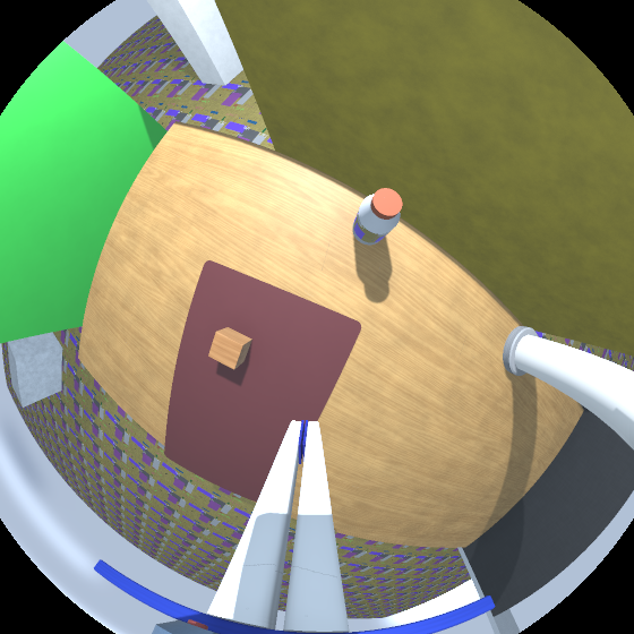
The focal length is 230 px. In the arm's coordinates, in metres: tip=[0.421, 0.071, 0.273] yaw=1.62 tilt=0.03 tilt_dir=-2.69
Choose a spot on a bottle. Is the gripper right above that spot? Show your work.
Bottle: pixel (377, 216)
Spot straight below the gripper: (316, 352)
Offset right in the image ~ 0.064 m
Offset up in the image ~ 0.162 m
Image right, in the arm's axes = (cos(yaw), sin(yaw)) = (cos(1.62), sin(1.62)) = (-0.049, 0.999)
Image up, in the arm's axes = (-sin(yaw), cos(yaw)) = (-0.999, -0.049)
Move = offset right * image right + offset up * image up = 0.064 * (-0.049, 0.999) + 0.162 * (-0.999, -0.049) = (-0.165, 0.056) m
New position = tip + move = (0.421, 0.071) + (-0.165, 0.056) = (0.256, 0.127) m
Distance to move = sqrt((-0.165)**2 + 0.056**2) = 0.174 m
Lined up (within 0.02 m)? 0.174 >= 0.02, so no
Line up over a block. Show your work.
Block: pixel (230, 348)
Spot straight below the gripper: (316, 352)
Offset right in the image ~ -0.112 m
Offset up in the image ~ 0.013 m
Image right, in the arm's axes = (cos(yaw), sin(yaw)) = (cos(1.62), sin(1.62)) = (-0.049, 0.999)
Image up, in the arm's axes = (-sin(yaw), cos(yaw)) = (-0.999, -0.049)
Move = offset right * image right + offset up * image up = -0.112 * (-0.049, 0.999) + 0.013 * (-0.999, -0.049) = (-0.007, -0.113) m
New position = tip + move = (0.421, 0.071) + (-0.007, -0.113) = (0.414, -0.042) m
Distance to move = sqrt((-0.007)**2 + (-0.113)**2) = 0.113 m
Already lined up (within 0.02 m)? 0.113 >= 0.02, so no
